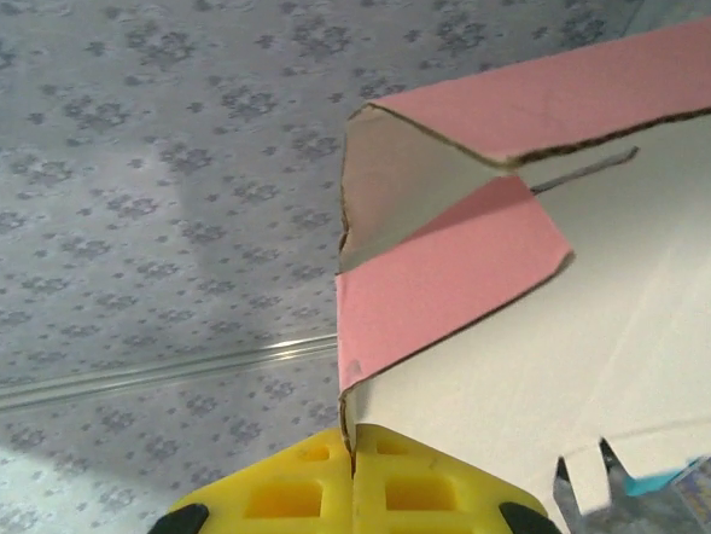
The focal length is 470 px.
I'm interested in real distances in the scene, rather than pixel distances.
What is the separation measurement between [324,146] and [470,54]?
16.8cm

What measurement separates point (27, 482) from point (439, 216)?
0.84 m

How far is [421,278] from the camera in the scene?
77 mm

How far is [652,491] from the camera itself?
500 millimetres

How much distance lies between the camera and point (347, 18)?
392 mm

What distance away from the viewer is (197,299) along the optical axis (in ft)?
2.18

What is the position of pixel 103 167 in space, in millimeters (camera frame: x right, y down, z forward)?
(-242, -95, 446)

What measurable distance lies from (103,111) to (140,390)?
51.7 cm

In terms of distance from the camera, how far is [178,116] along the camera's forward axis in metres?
0.43

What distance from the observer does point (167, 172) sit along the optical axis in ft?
1.55

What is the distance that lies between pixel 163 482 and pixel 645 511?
2.084 feet

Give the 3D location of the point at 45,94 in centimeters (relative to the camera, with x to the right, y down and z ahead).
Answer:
(-25.1, -13.9, 37.6)

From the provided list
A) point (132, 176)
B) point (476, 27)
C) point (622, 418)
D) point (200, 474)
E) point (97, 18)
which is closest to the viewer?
point (622, 418)

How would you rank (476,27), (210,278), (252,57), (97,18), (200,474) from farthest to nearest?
(200,474)
(210,278)
(476,27)
(252,57)
(97,18)

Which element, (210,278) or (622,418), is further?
(210,278)

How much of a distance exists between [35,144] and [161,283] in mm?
242

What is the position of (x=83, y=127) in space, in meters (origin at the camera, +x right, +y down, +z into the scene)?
(-0.238, -0.122, 0.408)

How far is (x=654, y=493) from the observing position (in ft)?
1.63

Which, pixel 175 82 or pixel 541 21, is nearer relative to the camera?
pixel 175 82

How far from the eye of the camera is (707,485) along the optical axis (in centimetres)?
41.5

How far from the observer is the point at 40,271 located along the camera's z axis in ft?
1.76

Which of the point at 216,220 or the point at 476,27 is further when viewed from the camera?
the point at 216,220

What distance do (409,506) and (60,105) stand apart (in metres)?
0.44
